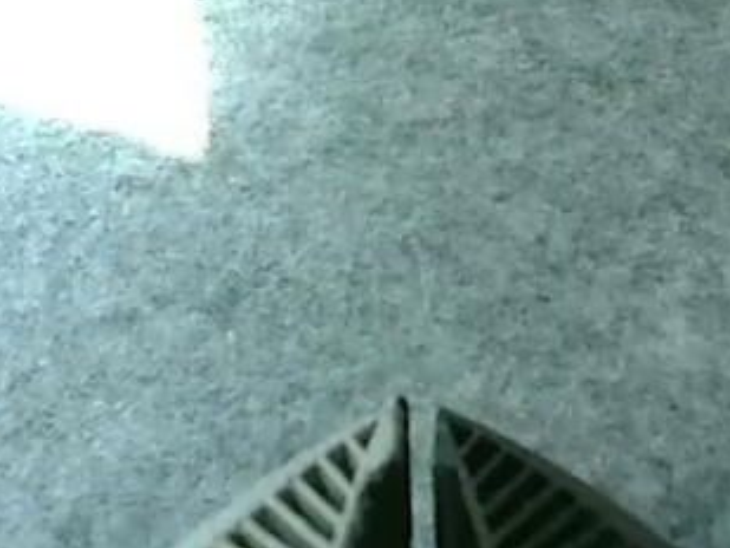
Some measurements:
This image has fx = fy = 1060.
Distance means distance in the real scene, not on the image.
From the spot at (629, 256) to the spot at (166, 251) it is 8.9 cm.
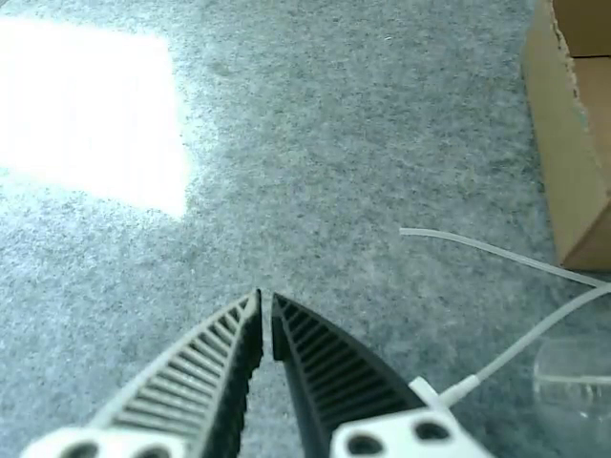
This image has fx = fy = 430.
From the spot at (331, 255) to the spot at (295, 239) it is 1.9 cm.
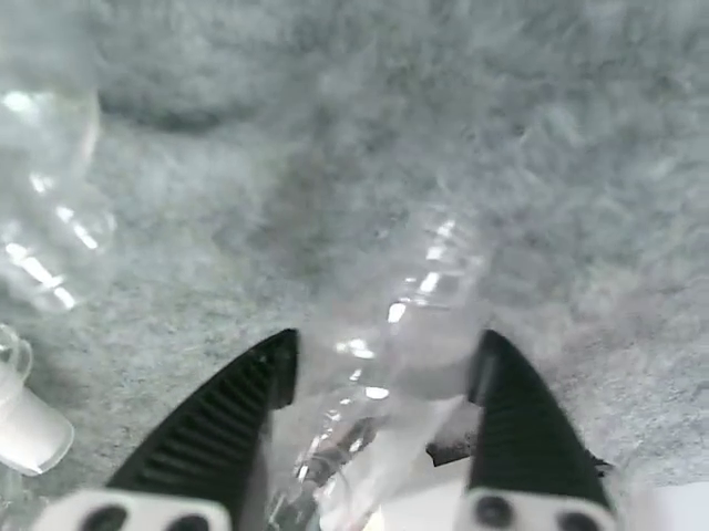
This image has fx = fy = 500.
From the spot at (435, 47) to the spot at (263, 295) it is 7.4 cm.
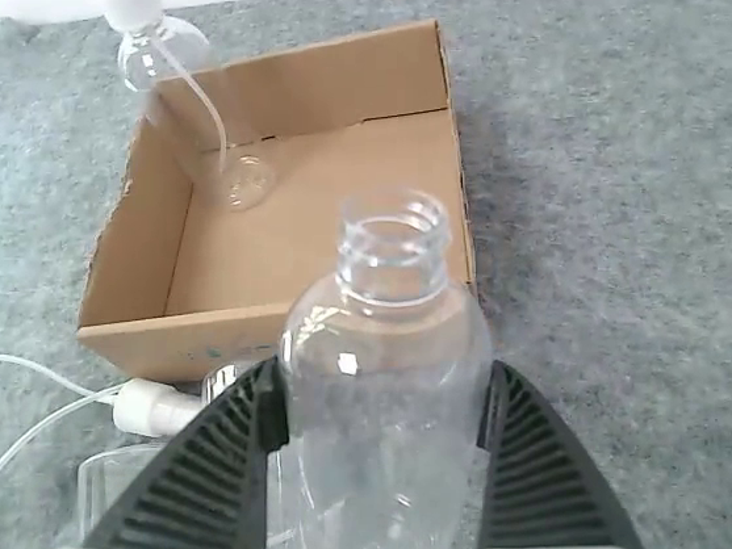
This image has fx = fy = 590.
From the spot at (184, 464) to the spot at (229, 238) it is 30.6 cm.
